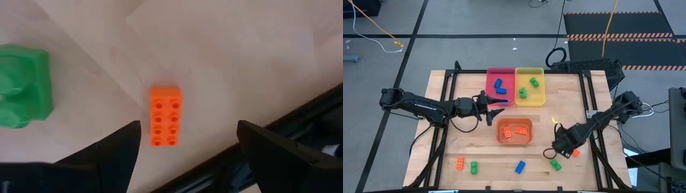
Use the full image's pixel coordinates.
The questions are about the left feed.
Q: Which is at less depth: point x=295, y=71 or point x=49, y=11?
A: Point x=49, y=11.
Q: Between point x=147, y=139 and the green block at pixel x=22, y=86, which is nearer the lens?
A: The green block at pixel x=22, y=86.
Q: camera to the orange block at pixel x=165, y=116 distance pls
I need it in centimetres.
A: 17.6 cm.
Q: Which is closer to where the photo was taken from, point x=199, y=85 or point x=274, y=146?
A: Point x=274, y=146.
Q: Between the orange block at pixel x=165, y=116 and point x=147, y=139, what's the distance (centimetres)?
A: 5.9 cm.
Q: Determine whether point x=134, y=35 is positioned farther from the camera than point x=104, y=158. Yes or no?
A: Yes.
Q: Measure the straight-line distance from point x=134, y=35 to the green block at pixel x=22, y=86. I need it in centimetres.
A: 9.9 cm.
